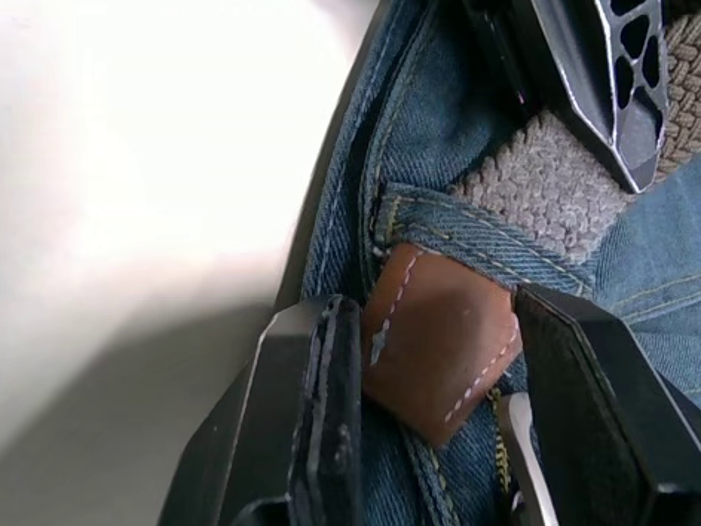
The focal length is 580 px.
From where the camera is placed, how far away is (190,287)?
114mm

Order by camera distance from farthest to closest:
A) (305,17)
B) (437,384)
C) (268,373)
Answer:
(305,17) > (437,384) > (268,373)

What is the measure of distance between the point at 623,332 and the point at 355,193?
6.2 cm

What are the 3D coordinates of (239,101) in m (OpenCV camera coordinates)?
(-0.023, -0.034, 0.128)

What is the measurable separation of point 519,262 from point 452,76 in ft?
0.158

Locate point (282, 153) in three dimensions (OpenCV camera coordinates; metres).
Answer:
(-0.015, -0.024, 0.131)

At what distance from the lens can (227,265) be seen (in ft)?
0.391

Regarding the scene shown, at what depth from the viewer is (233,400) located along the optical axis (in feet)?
0.224

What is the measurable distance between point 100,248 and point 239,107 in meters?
0.042

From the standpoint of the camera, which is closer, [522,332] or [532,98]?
[522,332]

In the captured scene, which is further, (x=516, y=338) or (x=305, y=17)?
(x=305, y=17)

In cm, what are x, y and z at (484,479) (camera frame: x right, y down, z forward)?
(2.5, 4.0, 10.7)

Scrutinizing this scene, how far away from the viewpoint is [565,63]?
0.111 m

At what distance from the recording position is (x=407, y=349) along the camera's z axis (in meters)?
0.103

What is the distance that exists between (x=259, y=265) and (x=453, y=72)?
2.45 inches

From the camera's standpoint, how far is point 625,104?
118 mm

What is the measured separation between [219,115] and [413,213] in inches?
1.82

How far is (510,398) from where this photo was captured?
107 millimetres

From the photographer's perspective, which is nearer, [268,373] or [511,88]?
[268,373]

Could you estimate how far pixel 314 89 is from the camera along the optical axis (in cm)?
13.9

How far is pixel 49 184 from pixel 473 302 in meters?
0.077

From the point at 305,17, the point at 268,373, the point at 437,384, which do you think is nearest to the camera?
the point at 268,373

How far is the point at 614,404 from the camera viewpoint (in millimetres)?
63
